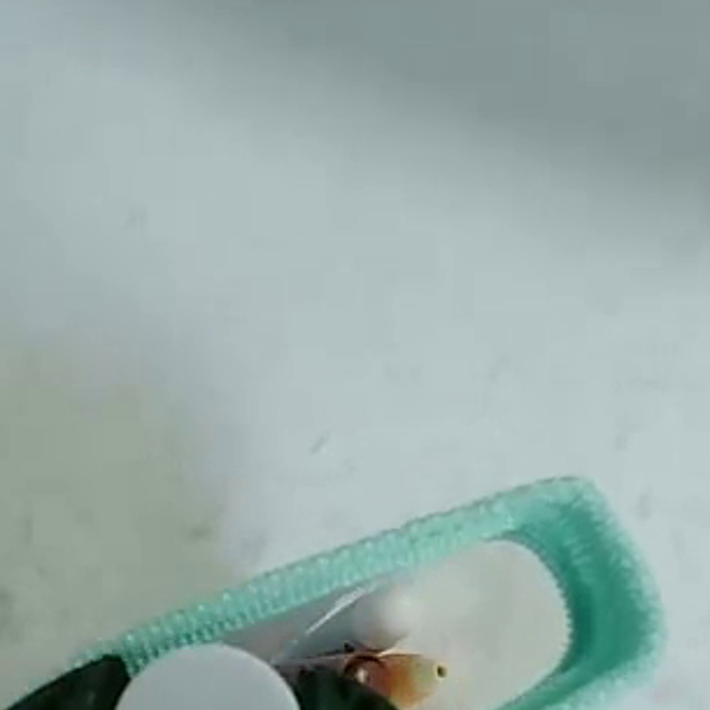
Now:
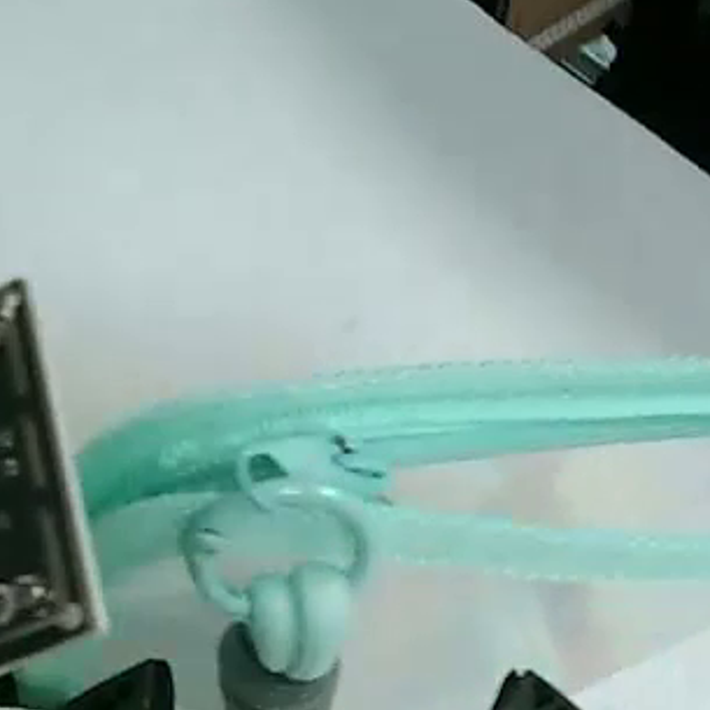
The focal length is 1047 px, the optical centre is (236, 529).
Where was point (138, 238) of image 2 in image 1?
out of view
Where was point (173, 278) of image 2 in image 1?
out of view
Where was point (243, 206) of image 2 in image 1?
out of view
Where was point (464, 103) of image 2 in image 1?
out of view
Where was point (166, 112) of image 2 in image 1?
out of view
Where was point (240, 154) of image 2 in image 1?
out of view
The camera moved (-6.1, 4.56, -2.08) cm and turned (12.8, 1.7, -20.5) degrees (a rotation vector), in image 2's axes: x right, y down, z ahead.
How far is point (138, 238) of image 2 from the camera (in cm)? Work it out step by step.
Same point in image 1: out of view, so can't triangulate
Depth by eye ≈ 42.2 cm
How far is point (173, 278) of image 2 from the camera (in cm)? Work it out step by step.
Same point in image 1: out of view, so can't triangulate
Depth by eye ≈ 41.5 cm
